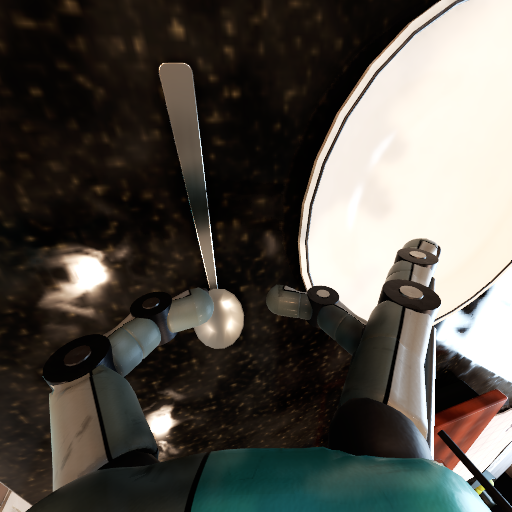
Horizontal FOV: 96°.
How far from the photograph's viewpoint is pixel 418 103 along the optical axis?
0.463ft

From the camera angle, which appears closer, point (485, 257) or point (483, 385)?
point (485, 257)

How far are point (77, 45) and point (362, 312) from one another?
249 mm

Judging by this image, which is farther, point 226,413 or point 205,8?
point 226,413

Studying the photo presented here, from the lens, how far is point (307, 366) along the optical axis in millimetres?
245

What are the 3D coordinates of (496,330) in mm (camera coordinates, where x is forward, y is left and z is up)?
(335, -349, -108)

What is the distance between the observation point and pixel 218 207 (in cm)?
14.5

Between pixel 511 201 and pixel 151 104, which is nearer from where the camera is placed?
pixel 151 104

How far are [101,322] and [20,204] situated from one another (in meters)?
0.083

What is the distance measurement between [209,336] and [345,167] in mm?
155

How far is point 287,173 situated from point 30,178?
0.445 ft

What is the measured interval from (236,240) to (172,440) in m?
0.227

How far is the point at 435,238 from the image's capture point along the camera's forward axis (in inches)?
8.01

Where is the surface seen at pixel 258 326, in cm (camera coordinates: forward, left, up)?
(20.0, -0.2, -6.1)

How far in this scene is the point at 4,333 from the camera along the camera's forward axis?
0.142 metres

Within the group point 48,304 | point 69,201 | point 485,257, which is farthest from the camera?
point 485,257

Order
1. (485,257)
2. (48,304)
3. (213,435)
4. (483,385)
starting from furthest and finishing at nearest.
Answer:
1. (483,385)
2. (213,435)
3. (485,257)
4. (48,304)

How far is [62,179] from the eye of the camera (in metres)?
0.116

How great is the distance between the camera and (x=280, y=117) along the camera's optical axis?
13.2cm

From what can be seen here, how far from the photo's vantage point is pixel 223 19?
107 mm

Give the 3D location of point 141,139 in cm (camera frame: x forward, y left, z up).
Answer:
(11.8, 5.9, 6.0)

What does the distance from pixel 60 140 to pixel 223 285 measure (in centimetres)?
12.0

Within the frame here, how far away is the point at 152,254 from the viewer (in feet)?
0.479
